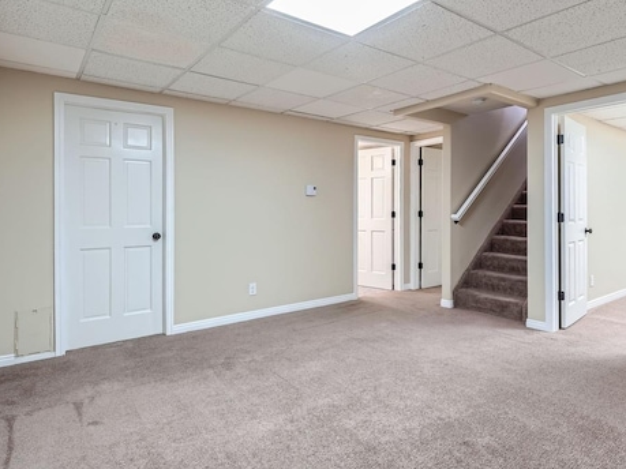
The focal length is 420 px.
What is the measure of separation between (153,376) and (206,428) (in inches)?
36.9

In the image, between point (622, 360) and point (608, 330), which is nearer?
point (622, 360)

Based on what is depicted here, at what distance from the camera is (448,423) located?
2254 mm

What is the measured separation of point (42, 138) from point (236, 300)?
86.1 inches

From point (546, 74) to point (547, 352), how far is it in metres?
2.22

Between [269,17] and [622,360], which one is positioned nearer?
[269,17]

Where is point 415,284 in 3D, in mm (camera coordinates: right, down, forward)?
(1496, 717, 6049)

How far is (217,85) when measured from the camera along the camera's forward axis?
3.62 metres

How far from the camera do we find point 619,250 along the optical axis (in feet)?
16.5

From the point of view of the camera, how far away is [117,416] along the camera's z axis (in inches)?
100

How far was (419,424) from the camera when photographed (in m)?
2.26

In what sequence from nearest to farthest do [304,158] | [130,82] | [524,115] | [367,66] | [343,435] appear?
[343,435] < [367,66] < [130,82] < [304,158] < [524,115]

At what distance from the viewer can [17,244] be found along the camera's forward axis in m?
3.44

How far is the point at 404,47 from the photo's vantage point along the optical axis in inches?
103

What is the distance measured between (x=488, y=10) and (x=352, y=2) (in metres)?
0.72

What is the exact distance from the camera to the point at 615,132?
15.9 ft

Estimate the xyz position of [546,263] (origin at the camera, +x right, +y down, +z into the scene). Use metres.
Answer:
(2.23, 0.28, 3.85)

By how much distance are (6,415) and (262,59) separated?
104 inches

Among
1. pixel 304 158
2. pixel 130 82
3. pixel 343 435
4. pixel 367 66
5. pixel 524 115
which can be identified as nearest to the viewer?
pixel 343 435

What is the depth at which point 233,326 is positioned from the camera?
432 cm

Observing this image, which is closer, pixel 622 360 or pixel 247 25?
pixel 247 25

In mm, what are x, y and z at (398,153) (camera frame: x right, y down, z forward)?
(1227, -1152, 5843)

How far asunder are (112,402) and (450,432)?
6.50 ft
